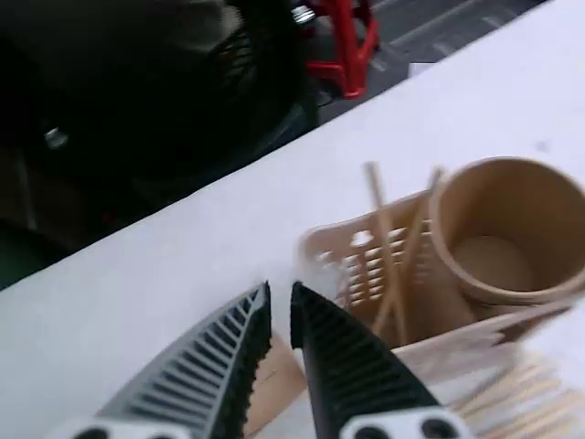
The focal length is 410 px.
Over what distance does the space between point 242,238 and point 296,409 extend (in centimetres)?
16.7

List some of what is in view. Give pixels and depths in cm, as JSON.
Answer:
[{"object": "red stool", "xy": [344, 41], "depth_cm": 122.4}, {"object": "basket", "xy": [366, 266], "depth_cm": 27.2}]

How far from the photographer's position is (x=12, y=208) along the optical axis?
3.304ft

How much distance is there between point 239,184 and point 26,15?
360 mm

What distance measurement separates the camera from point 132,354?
37.7 centimetres

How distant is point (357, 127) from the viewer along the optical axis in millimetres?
462

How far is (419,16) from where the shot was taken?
4.977 feet

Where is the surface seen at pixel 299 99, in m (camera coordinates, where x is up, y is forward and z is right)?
(0.227, 0.775, 0.011)

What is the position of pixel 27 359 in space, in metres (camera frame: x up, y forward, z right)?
(-0.133, 0.392, -0.252)

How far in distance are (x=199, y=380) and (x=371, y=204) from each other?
33.9cm

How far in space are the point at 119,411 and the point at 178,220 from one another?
37.5 centimetres

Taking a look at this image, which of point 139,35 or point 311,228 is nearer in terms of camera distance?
point 311,228

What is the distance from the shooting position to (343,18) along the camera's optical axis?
116.7 cm

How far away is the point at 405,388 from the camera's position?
9.0cm

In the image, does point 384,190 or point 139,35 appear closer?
point 384,190

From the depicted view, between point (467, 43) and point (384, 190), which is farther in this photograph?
point (467, 43)

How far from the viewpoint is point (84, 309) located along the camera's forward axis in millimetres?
409

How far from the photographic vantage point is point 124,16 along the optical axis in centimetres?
57.8
